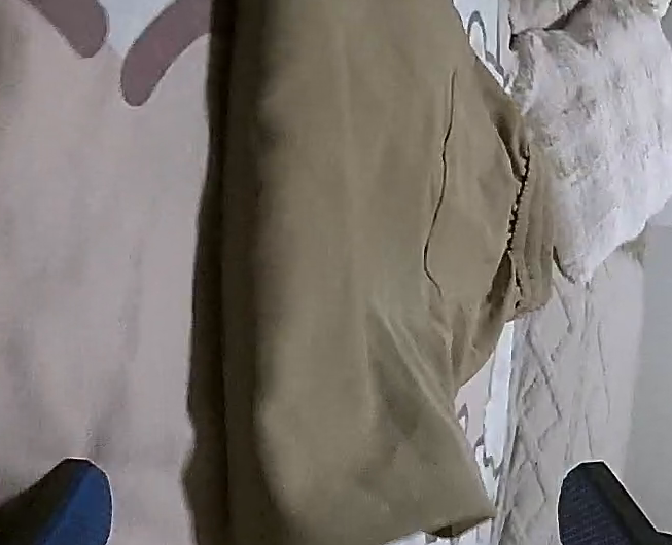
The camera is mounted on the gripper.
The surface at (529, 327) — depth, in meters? Its depth is about 0.882 m.
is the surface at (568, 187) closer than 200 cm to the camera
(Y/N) Y.
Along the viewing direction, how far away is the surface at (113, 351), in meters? Roughly 0.119 m.
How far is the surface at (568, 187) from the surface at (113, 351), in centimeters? About 81.6 cm, straight-line.
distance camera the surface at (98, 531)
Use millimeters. I'd estimate 101 mm.
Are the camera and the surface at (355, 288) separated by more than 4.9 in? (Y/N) Y.
